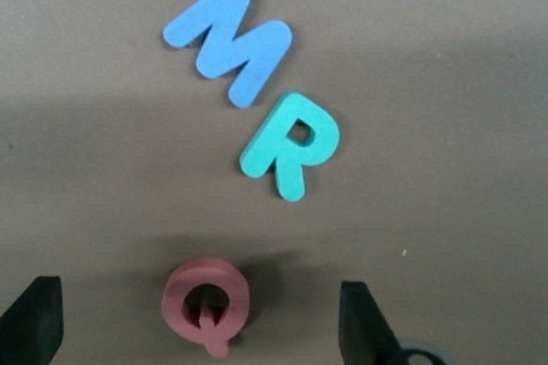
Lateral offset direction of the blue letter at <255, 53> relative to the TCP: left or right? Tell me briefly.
For the blue letter at <255, 53>, it's right.

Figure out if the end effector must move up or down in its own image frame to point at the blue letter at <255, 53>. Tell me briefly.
Up, in the camera frame.

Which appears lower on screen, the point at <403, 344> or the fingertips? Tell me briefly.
In the picture, the point at <403, 344> appears lower than the fingertips.

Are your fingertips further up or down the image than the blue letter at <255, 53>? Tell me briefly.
The fingertips are further down in the image.

